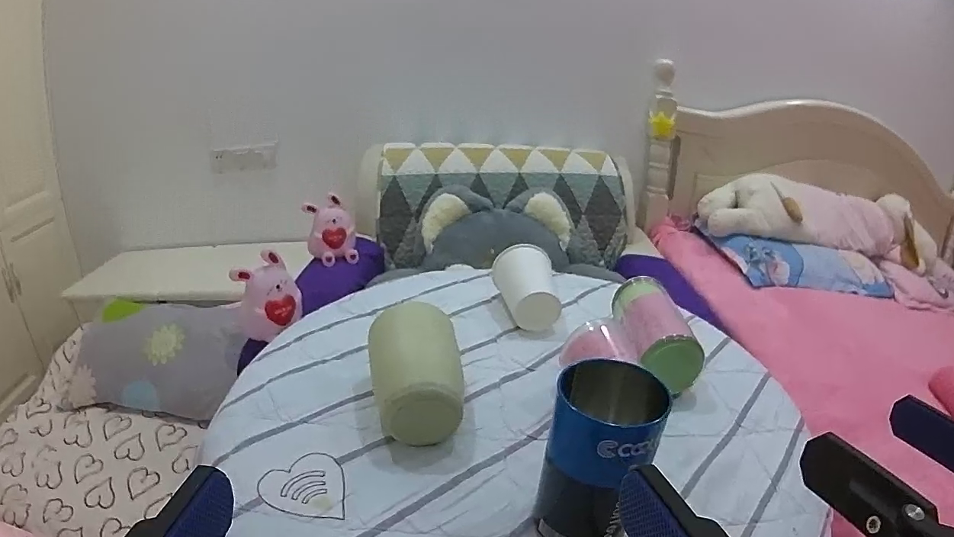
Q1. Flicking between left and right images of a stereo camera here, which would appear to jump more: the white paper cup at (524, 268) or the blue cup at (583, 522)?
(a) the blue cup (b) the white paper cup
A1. a

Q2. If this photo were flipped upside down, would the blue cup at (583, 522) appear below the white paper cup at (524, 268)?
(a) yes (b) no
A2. b

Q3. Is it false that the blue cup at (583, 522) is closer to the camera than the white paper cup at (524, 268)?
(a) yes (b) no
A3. b

